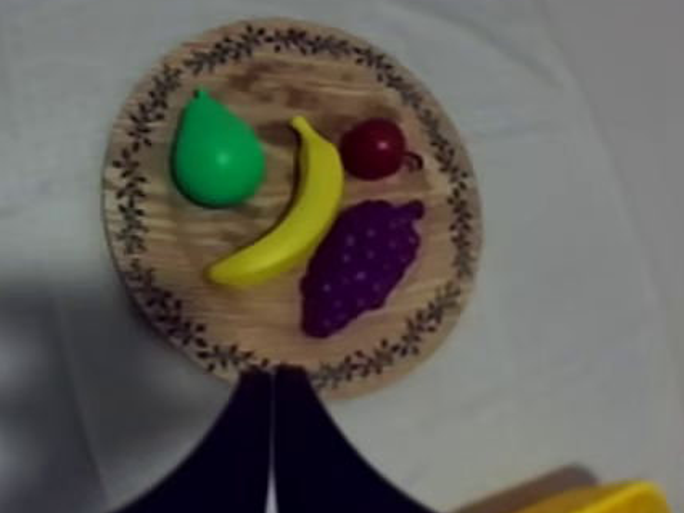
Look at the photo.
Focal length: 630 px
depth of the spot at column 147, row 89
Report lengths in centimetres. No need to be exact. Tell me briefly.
44 cm or so.
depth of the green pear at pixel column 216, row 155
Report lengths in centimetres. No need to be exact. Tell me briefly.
41 cm or so.
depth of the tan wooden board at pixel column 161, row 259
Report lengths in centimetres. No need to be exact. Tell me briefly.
42 cm or so.
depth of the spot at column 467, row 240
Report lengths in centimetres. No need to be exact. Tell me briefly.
51 cm or so.
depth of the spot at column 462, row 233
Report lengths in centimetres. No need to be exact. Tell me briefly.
52 cm or so.
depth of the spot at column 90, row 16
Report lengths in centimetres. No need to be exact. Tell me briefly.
44 cm or so.
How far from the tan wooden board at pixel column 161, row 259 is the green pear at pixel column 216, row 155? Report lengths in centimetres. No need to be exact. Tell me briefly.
Looks like 8 cm.
